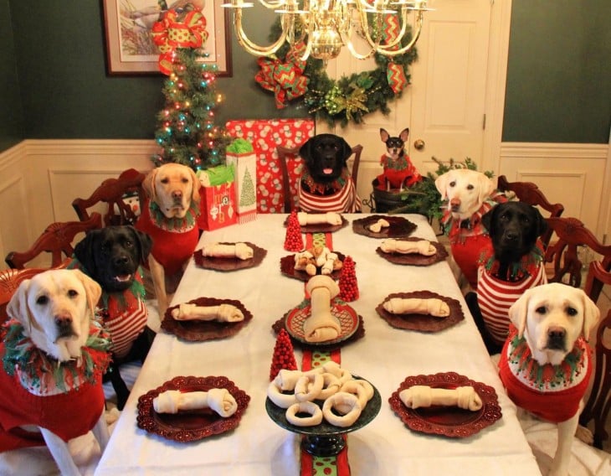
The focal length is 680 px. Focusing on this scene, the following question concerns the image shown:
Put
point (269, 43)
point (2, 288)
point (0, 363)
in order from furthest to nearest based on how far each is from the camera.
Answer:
point (269, 43) → point (2, 288) → point (0, 363)

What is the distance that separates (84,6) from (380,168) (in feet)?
7.17

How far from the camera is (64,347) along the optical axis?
195cm

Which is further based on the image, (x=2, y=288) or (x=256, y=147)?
(x=256, y=147)

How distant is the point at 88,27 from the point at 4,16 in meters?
0.50

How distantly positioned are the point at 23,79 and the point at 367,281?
9.90 ft

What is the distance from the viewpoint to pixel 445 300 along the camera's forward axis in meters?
2.46

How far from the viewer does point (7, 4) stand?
431cm

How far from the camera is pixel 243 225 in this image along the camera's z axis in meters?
3.41

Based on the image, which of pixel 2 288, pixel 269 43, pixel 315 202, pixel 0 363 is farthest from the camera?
pixel 269 43

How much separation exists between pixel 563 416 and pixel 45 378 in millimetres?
1524

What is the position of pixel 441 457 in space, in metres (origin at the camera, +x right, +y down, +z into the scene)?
(0.34, 0.54, 1.70)

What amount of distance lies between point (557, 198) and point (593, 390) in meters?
2.50

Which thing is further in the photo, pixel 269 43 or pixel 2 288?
pixel 269 43

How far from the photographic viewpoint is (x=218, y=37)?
438 centimetres

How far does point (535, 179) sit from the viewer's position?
15.4 feet

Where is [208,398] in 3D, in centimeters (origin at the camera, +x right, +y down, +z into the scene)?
(-26, 44, 185)

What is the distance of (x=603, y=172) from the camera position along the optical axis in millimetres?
4633

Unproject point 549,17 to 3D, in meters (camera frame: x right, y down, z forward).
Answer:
(1.55, -1.40, 4.33)

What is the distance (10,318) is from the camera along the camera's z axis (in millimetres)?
2064

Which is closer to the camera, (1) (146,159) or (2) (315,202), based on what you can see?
(2) (315,202)

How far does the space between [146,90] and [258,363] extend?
2.89m

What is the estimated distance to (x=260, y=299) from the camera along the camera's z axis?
2551 millimetres
